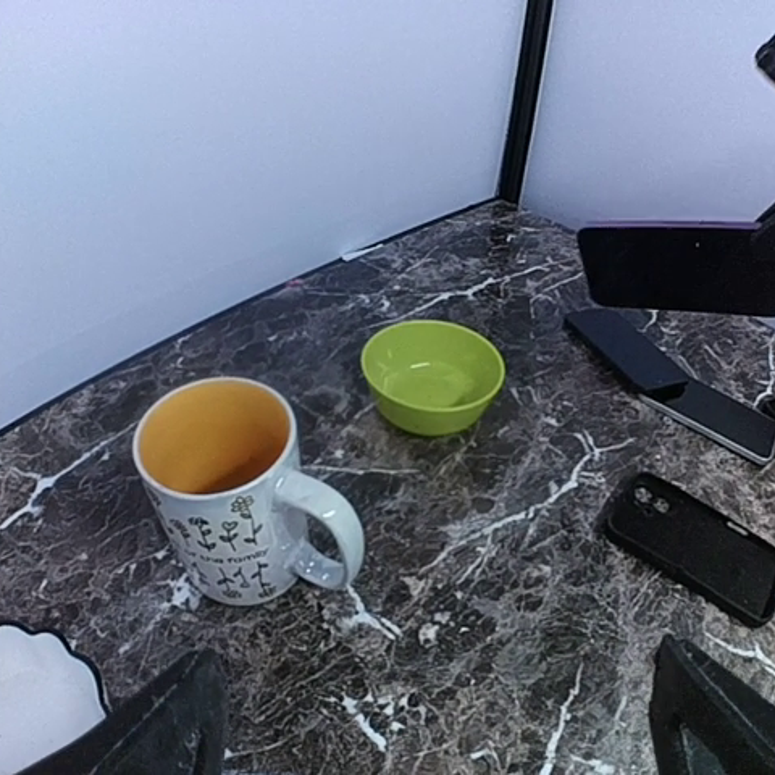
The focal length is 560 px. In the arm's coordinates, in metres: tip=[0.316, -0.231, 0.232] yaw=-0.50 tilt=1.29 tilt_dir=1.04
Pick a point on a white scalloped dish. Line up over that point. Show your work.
White scalloped dish: at (12, 698)
Spot straight below the gripper: below the image
Error right in the image ≈ -0.237 m
Error up in the image ≈ 0.022 m
Image right, in the arm's axes = (cos(yaw), sin(yaw)) = (cos(-0.50), sin(-0.50)) = (0.878, -0.479)
Image up, in the arm's axes = (-sin(yaw), cos(yaw)) = (0.479, 0.878)
Move = error right × image right + error up × image up = -0.237 × (0.878, -0.479) + 0.022 × (0.479, 0.878) = (-0.198, 0.133) m
New position = tip + move = (0.316, -0.231) + (-0.198, 0.133) = (0.118, -0.098) m
Length of the move = √((-0.198)² + 0.133²) = 0.239 m
Lined up already (within 0.02 m)? 0.239 ≥ 0.02, so no
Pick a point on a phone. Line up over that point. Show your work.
Phone: at (654, 520)
Spot straight below the gripper: below the image
Error right in the image ≈ 0.189 m
Error up in the image ≈ 0.201 m
Image right, in the arm's axes = (cos(yaw), sin(yaw)) = (cos(-0.50), sin(-0.50)) = (0.878, -0.479)
Image up, in the arm's axes = (-sin(yaw), cos(yaw)) = (0.479, 0.878)
Move = error right × image right + error up × image up = 0.189 × (0.878, -0.479) + 0.201 × (0.479, 0.878) = (0.262, 0.086) m
New position = tip + move = (0.316, -0.231) + (0.262, 0.086) = (0.578, -0.145) m
Length of the move = √(0.262² + 0.086²) = 0.276 m
Lined up already (within 0.02 m)? 0.276 ≥ 0.02, so no
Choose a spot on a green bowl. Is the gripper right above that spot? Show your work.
Green bowl: at (435, 372)
Spot straight below the gripper: below the image
Error right in the image ≈ 0.019 m
Error up in the image ≈ 0.344 m
Image right, in the arm's axes = (cos(yaw), sin(yaw)) = (cos(-0.50), sin(-0.50)) = (0.878, -0.479)
Image up, in the arm's axes = (-sin(yaw), cos(yaw)) = (0.479, 0.878)
Move = error right × image right + error up × image up = 0.019 × (0.878, -0.479) + 0.344 × (0.479, 0.878) = (0.181, 0.293) m
New position = tip + move = (0.316, -0.231) + (0.181, 0.293) = (0.497, 0.062) m
Length of the move = √(0.181² + 0.293²) = 0.344 m
Lined up (within 0.02 m)? 0.344 ≥ 0.02, so no
